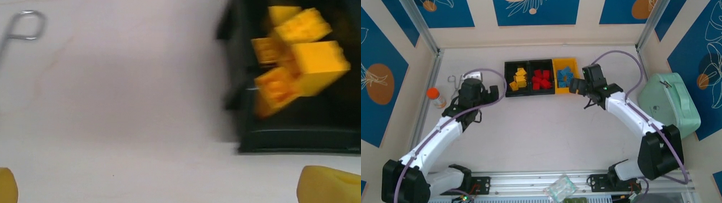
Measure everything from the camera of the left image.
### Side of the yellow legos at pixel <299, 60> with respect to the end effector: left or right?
Right.

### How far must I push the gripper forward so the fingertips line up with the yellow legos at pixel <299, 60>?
16.8 centimeters.

